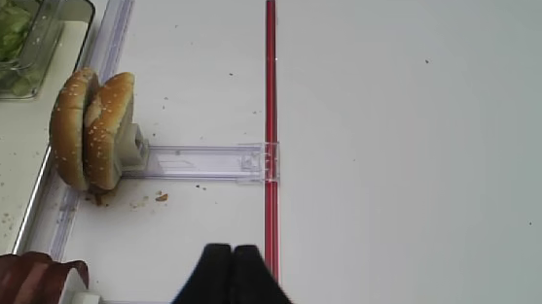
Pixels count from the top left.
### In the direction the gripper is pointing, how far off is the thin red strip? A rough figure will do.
44 centimeters

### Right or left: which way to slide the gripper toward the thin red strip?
right

